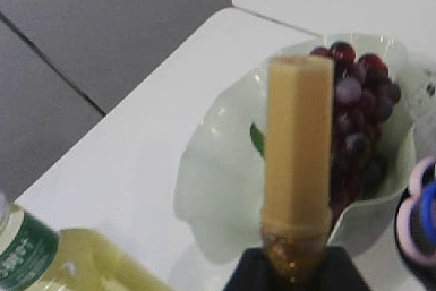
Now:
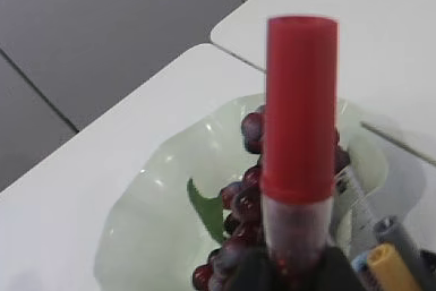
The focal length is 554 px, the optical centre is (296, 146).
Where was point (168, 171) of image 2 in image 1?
[223, 122]
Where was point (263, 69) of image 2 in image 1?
[291, 24]
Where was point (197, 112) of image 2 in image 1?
[234, 71]
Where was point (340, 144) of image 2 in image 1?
[389, 78]
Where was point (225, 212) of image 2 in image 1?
hidden
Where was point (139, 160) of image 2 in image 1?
[185, 120]
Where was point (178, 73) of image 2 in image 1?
[206, 37]
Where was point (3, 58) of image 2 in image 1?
[23, 42]
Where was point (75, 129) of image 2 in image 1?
[97, 108]
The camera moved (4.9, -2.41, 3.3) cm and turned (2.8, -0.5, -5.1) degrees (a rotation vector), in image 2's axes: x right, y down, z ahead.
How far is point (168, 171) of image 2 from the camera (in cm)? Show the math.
Same point in image 1: (223, 122)
Lens distortion: small
With the camera's turn undone = (223, 122) rotated by (-2.8, 0.5, 5.1) degrees = (229, 143)
Disparity in x = 229 - 168 = 61 px
Pixels from centre = 229 - 296 = -67 px
Depth = (focal length * move right - pixels from centre * move ahead) / disparity = (554 * 4.9 - (-67) * 3.3) / 61 = (2714.6 - (-221.1)) / 61 = 2935.7 / 61 = 48.1 cm
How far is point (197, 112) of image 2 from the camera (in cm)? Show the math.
Same point in image 1: (234, 71)
Lens distortion: small
With the camera's turn undone = (234, 71) rotated by (-2.8, 0.5, 5.1) degrees = (245, 93)
Disparity in x = 245 - 197 = 48 px
Pixels from centre = 245 - 296 = -51 px
Depth = (focal length * move right - pixels from centre * move ahead) / disparity = (554 * 4.9 - (-51) * 3.3) / 48 = (2714.6 - (-168.3)) / 48 = 2882.9 / 48 = 60.1 cm
